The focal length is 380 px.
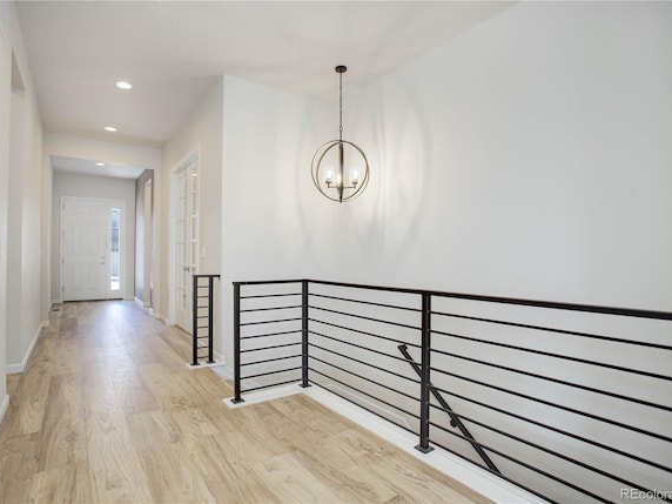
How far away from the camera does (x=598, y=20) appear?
2.27 m

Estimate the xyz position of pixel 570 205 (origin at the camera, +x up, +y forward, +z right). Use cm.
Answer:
(29, 239, 143)

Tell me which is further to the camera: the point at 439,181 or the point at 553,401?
the point at 439,181

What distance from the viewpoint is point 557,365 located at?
2.39 meters

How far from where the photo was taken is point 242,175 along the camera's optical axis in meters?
3.68

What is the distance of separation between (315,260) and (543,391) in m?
2.46

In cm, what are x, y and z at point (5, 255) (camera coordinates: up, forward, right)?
(-2, 229, -207)

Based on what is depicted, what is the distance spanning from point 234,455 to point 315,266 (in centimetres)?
242

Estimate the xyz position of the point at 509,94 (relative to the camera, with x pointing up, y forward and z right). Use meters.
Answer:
(1.11, 2.72, 1.21)

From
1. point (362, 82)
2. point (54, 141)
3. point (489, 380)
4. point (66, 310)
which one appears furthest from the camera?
point (66, 310)

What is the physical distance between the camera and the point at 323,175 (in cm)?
434

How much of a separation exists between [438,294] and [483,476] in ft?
2.83

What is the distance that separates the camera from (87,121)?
15.6ft

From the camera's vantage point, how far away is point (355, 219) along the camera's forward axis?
405 cm

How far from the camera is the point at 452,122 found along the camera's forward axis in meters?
3.09

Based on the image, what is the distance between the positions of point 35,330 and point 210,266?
90.1 inches

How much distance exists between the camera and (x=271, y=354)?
12.6 feet

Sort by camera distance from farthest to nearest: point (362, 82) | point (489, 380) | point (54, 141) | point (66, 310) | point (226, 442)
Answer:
point (66, 310) → point (54, 141) → point (362, 82) → point (489, 380) → point (226, 442)

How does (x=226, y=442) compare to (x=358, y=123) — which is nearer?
(x=226, y=442)

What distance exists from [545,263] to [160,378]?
9.92 feet

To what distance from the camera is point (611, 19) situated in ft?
7.29

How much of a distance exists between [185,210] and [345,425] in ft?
12.5

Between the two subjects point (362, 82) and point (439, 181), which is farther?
point (362, 82)
